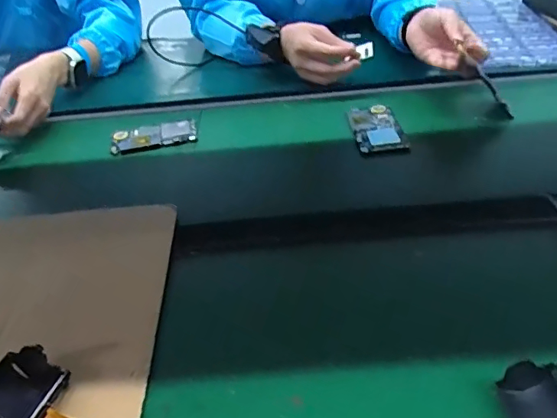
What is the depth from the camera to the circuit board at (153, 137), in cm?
75.7
